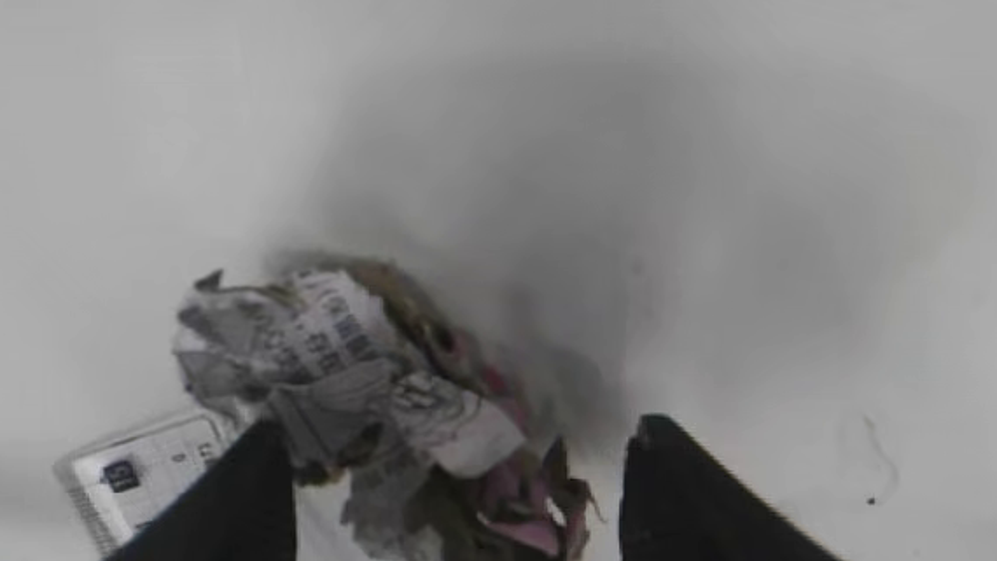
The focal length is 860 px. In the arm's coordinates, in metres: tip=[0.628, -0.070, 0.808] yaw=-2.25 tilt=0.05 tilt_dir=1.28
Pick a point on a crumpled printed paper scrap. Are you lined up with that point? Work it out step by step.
Crumpled printed paper scrap: pixel (380, 422)
Where the gripper would land: (453, 443)
Error right in the picture ≈ -0.010 m
Error up in the picture ≈ 0.002 m
Picture right, in the arm's axes = (cos(yaw), sin(yaw)) = (cos(-2.25), sin(-2.25)) = (-0.628, -0.778)
Picture up, in the arm's axes = (-sin(yaw), cos(yaw)) = (0.778, -0.628)
Move = error right × picture right + error up × picture up = -0.010 × (-0.628, -0.778) + 0.002 × (0.778, -0.628) = (0.008, 0.007) m
Target = tip + move = (0.628, -0.070) + (0.008, 0.007) = (0.636, -0.063) m
Distance to move = √(0.008² + 0.007²) = 0.011 m
Lined up (within 0.02 m)? 0.011 < 0.02, so yes
